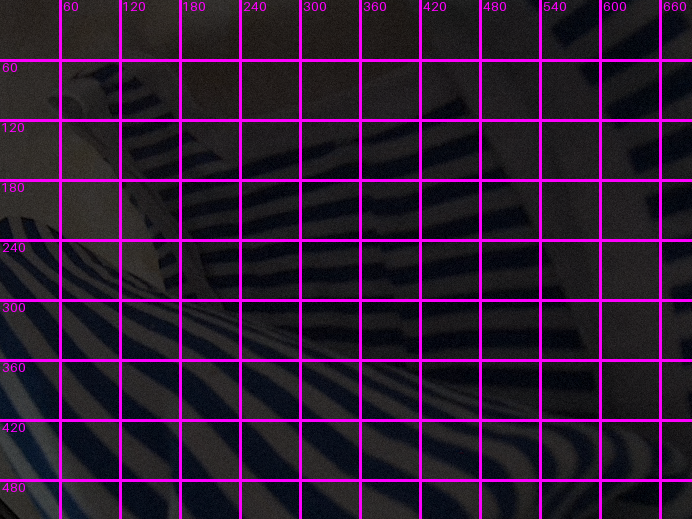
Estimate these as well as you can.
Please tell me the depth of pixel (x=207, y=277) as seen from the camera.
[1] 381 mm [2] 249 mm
2
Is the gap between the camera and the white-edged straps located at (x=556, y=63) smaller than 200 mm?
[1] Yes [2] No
1
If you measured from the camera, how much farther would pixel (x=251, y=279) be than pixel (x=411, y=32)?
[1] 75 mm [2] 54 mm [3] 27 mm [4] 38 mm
2
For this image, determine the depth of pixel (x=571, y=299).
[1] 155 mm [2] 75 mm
1
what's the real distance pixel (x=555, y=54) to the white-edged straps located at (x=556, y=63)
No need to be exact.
2 mm
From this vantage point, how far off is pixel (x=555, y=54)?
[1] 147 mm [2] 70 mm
1
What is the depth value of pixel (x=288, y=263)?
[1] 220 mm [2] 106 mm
1
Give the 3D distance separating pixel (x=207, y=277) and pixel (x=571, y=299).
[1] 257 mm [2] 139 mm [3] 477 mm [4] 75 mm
2
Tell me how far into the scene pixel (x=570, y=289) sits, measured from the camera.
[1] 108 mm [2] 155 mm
2
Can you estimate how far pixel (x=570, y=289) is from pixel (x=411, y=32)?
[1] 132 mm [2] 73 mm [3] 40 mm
2
